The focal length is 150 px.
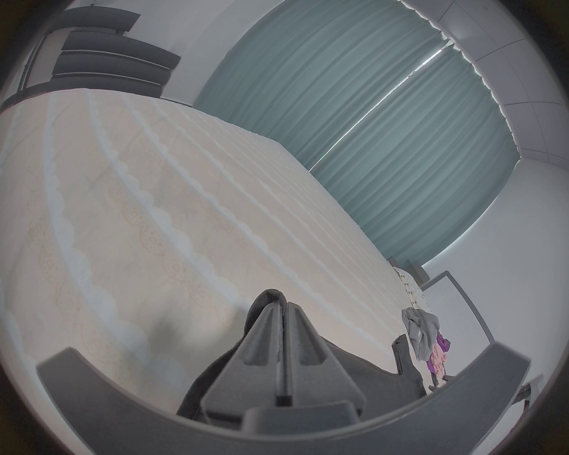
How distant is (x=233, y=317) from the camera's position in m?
0.114

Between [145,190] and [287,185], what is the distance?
14.97 inches

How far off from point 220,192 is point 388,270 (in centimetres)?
114.6

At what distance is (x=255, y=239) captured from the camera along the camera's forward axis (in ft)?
0.657

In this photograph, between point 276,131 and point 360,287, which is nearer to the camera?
point 360,287

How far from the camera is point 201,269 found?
4.83 inches

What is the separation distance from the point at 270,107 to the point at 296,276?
1717mm

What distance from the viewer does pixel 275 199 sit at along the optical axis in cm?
32.8

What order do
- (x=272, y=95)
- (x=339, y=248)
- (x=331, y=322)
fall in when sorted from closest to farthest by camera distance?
(x=331, y=322)
(x=339, y=248)
(x=272, y=95)

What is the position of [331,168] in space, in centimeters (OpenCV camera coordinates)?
(44.8, -55.8, 136.6)

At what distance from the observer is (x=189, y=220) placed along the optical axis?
14.4 centimetres

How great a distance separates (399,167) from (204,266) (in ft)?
5.524

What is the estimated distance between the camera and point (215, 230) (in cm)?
16.1

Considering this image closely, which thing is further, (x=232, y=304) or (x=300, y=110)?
(x=300, y=110)

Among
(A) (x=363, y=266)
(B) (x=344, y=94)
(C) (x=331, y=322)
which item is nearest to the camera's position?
(C) (x=331, y=322)

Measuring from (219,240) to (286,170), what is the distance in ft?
1.673

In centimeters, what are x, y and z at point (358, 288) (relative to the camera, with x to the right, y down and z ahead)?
(17.8, 14.5, 33.3)

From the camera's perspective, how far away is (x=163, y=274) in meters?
0.095

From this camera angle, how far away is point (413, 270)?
1389 mm

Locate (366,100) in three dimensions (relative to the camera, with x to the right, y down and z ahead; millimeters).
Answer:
(763, -1184, 1063)

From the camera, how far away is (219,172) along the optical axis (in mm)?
241

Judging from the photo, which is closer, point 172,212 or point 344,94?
point 172,212

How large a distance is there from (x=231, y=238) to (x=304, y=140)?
1483 mm
